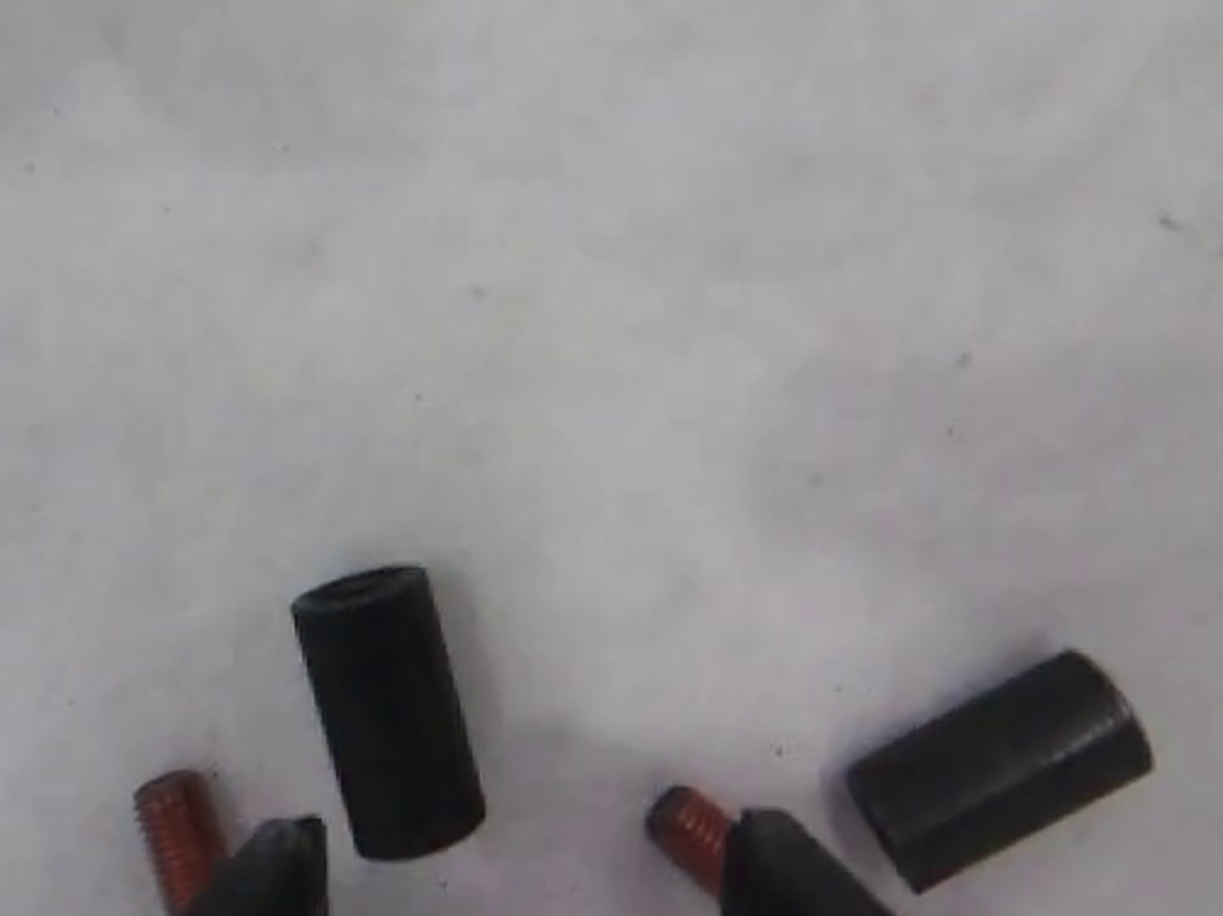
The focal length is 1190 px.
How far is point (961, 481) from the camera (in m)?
0.16
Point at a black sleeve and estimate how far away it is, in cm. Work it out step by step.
Position in the image: (388, 707)
Edges: (353, 573), (429, 853)
Apparent size = sqrt((429 - 353)**2 + (853 - 573)**2) = 290 px
Real size ~ 3.8 cm
Distance from the camera = focal length * real size / apparent size = 1190 * 3.8 / 290 = 15.6 cm
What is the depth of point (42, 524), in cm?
16.0
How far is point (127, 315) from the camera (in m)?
0.15
